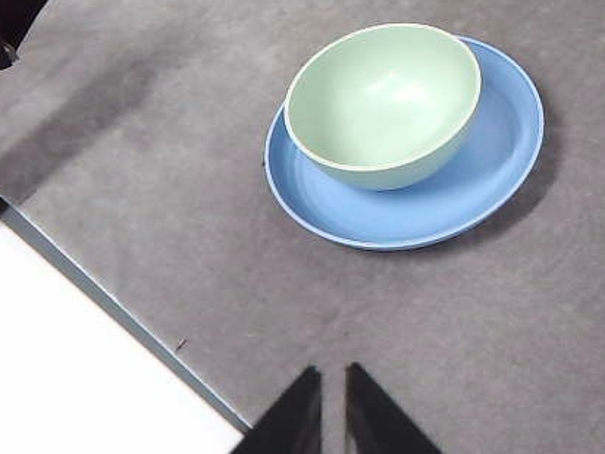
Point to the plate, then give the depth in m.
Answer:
(510,134), 0.460 m

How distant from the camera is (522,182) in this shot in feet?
1.403

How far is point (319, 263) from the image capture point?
1.494 ft

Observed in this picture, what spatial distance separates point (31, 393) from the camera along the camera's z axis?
45.8 centimetres

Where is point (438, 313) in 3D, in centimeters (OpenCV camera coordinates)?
(8.5, 5.4, 40.9)

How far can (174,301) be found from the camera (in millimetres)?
472

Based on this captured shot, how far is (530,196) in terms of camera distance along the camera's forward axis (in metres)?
0.437

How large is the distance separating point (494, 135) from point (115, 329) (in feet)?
0.983

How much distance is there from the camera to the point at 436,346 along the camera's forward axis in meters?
0.397

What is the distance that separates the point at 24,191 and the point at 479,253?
0.386 m

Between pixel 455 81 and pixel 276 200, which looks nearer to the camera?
pixel 455 81

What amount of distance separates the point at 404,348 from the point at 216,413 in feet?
0.407

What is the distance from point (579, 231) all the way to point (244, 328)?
0.739 ft

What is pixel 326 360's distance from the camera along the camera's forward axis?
0.413 meters

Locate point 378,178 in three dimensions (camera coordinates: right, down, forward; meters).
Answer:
(0.049, -0.032, 0.429)

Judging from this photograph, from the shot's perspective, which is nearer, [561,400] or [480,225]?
[561,400]

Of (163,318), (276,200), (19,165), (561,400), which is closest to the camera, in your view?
(561,400)

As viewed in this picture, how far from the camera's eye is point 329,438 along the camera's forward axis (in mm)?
387

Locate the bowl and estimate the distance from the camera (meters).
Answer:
[385,103], 0.500 meters
